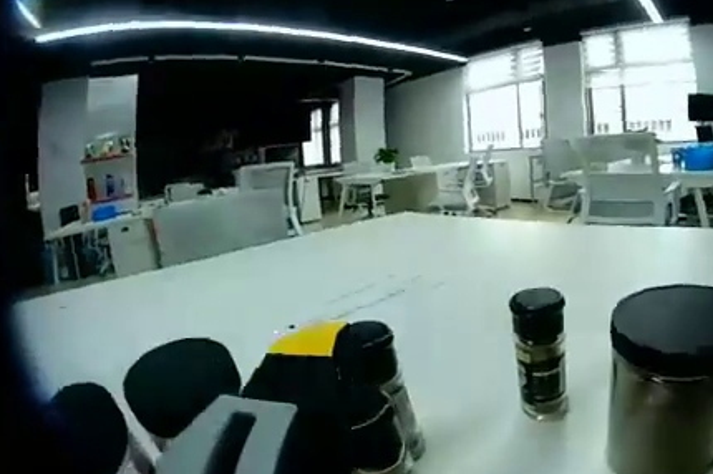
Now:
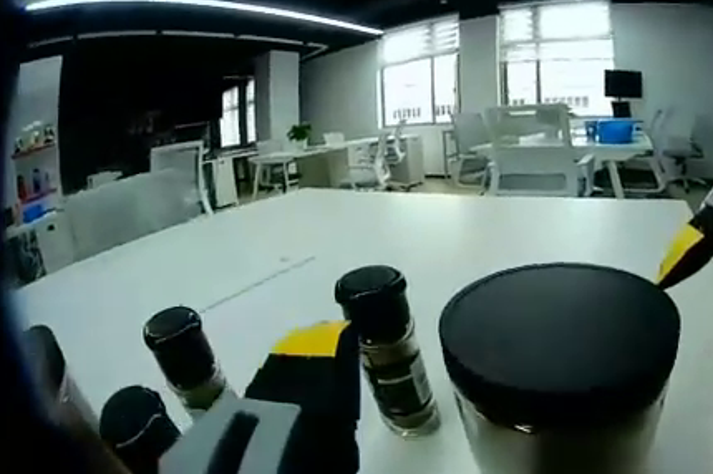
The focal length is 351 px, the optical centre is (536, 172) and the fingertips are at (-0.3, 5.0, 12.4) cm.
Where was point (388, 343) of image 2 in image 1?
[545, 345]
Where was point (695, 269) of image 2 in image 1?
out of view
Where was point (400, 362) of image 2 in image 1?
[553, 359]
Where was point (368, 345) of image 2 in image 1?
[529, 346]
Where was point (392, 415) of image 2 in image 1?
[534, 401]
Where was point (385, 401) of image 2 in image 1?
[531, 390]
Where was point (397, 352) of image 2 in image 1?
[551, 352]
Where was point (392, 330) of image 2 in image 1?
[549, 336]
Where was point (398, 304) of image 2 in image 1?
[557, 317]
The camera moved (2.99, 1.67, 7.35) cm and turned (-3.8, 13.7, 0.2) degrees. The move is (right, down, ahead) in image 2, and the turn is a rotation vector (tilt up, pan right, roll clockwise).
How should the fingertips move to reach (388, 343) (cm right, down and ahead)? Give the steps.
Same point in image 1: (545, 345)
Lens distortion: too large to triangulate
Depth by eye ≈ 15.4 cm
Right of the camera ≈ -7.6 cm
Down from the camera ≈ 8.8 cm
Offset = (right, down, depth) − fingertips = (-7.6, 8.8, 15.4) − (-0.3, 5.0, 12.4) = (-7.3, 3.8, 3.0) cm
Would the fingertips close on that exact spot? no
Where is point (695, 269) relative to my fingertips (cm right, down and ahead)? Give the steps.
Same point in image 1: out of view, so can't triangulate
Depth by eye ≈ 21.1 cm
Right of the camera ≈ 10.6 cm
Down from the camera ≈ 6.4 cm
Offset = (right, down, depth) − fingertips = (10.6, 6.4, 21.1) − (-0.3, 5.0, 12.4) = (10.9, 1.4, 8.7) cm
Would the fingertips close on that exact spot? no
